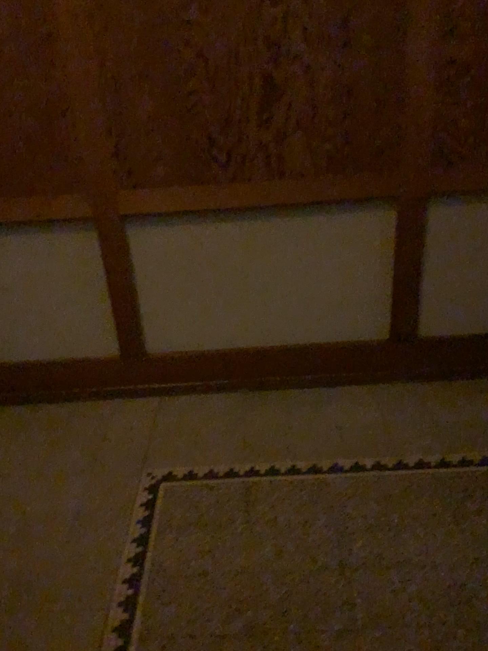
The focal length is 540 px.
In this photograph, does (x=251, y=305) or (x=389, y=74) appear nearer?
(x=389, y=74)

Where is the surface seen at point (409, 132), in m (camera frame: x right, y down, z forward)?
(0.65, -0.73, 2.12)

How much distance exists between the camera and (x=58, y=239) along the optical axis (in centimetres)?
231

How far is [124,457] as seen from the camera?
2.21 metres

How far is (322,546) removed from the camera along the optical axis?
1738 mm

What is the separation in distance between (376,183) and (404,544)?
4.45 ft

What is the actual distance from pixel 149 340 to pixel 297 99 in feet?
4.03

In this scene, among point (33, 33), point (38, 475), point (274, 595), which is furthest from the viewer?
point (38, 475)

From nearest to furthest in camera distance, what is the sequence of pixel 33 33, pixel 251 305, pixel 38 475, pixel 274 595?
pixel 274 595, pixel 33 33, pixel 38 475, pixel 251 305

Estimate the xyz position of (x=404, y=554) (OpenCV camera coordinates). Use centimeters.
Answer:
(50, 74, 169)

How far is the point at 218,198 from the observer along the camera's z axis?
223cm

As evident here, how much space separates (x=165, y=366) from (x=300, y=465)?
819 millimetres

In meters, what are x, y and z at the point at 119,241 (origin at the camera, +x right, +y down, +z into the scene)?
(-0.52, -0.33, 2.30)

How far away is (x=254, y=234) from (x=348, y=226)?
0.40 meters

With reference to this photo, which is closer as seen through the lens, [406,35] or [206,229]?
[406,35]

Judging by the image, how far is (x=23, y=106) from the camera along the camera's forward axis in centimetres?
207

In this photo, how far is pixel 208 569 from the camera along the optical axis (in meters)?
1.69

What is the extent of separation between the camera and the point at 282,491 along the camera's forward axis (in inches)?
78.1

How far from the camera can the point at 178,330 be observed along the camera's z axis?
251 centimetres

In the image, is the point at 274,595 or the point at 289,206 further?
the point at 289,206

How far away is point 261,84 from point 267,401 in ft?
4.44

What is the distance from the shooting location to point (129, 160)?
2152 mm

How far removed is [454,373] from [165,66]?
6.05ft
